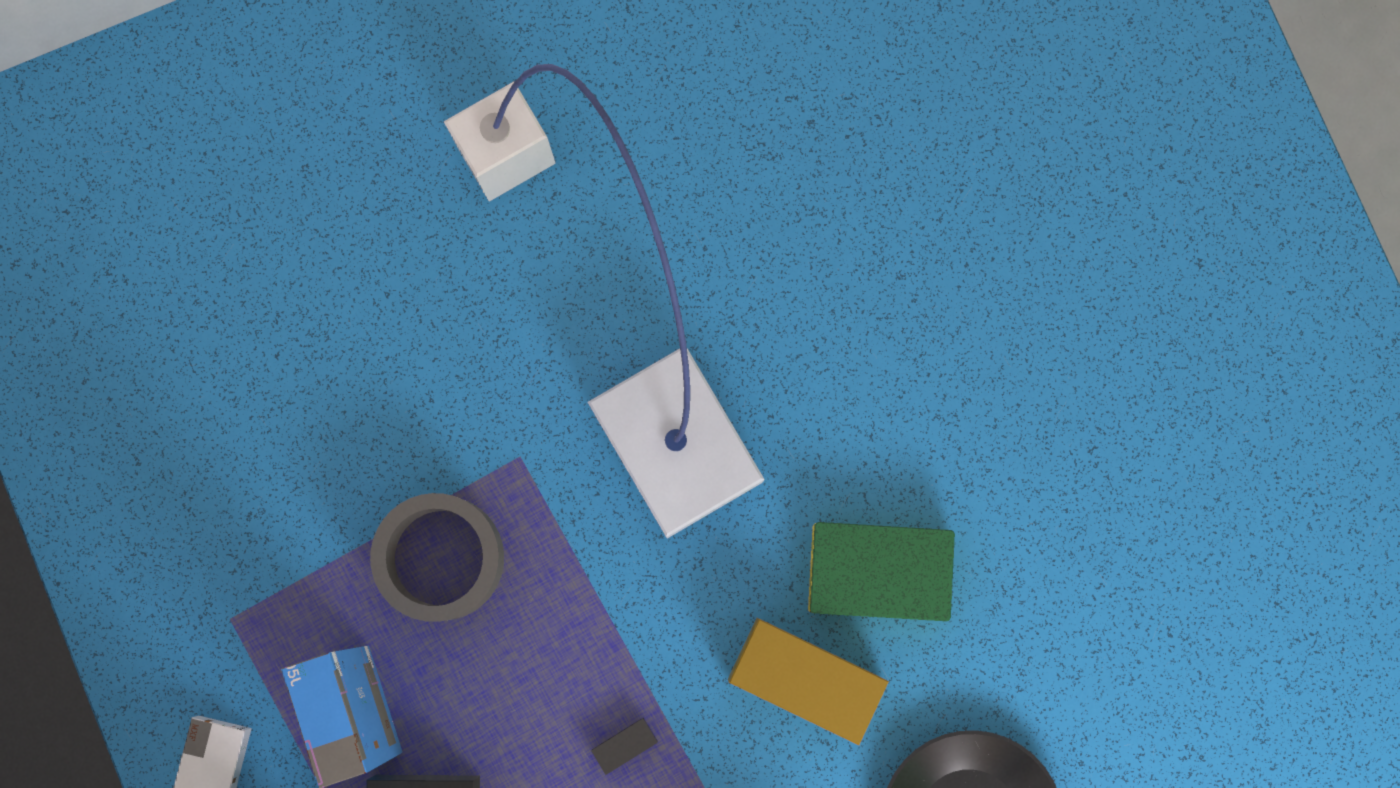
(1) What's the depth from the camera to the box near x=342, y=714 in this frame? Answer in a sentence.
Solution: It's roughly 1.41m from the lens.
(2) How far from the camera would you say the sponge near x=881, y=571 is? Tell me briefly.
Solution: About 1.57m from the camera.
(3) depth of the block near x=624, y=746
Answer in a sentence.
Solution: I'd say 1.57m.
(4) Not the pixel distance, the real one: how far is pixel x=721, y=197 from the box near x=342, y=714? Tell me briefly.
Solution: About 0.52m.
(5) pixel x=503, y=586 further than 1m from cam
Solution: Yep.
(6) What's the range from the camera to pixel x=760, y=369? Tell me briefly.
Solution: 1.61m or so.
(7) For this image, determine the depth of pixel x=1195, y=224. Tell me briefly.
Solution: Estimated at 1.63m.
